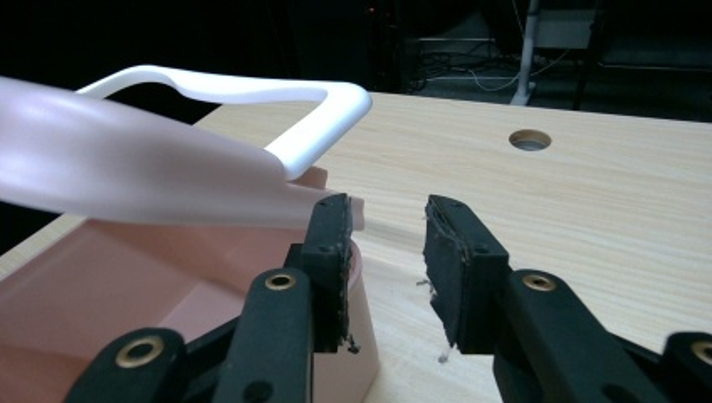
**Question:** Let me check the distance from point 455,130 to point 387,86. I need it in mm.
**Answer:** The distance is about 1572 mm.

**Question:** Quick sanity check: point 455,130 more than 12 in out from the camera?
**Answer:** Yes

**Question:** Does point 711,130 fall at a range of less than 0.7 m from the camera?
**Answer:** Yes

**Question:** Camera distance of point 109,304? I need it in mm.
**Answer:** I'd estimate 290 mm.

